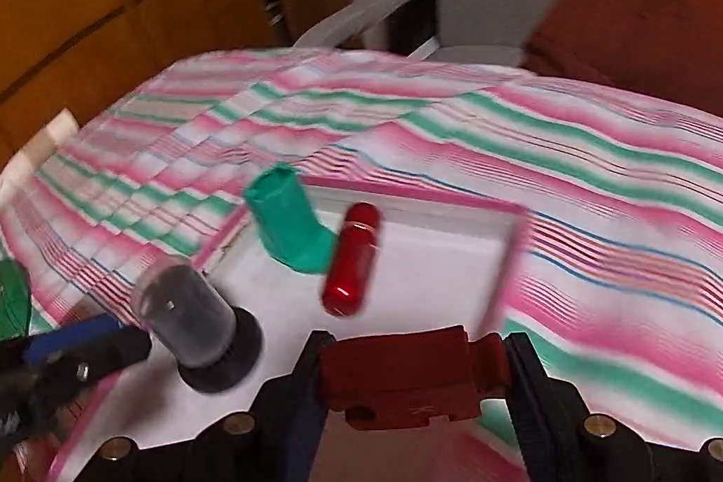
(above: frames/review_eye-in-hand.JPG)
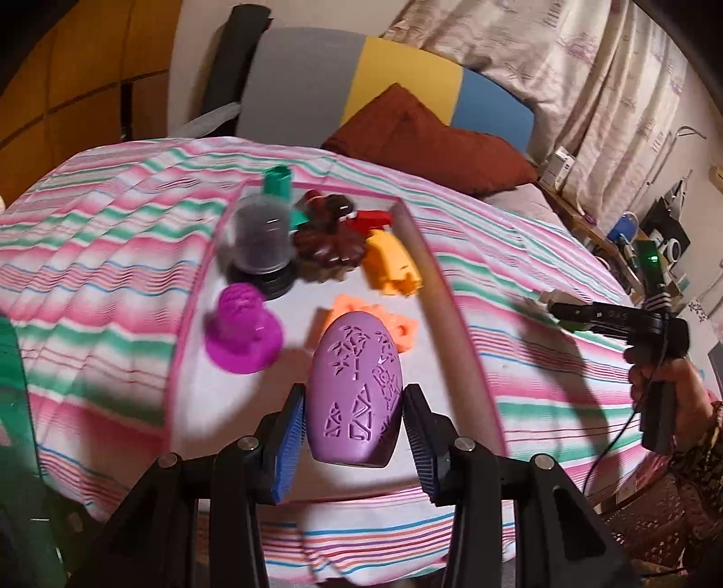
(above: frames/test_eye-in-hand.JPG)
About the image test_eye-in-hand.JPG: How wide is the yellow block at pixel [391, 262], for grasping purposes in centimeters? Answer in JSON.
{"result_cm": 4.3}
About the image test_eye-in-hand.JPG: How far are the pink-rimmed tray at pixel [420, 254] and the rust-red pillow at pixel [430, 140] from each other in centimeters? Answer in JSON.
{"result_cm": 42.7}
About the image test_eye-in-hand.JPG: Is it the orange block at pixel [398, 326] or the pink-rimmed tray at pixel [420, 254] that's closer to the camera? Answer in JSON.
{"result": "orange block"}
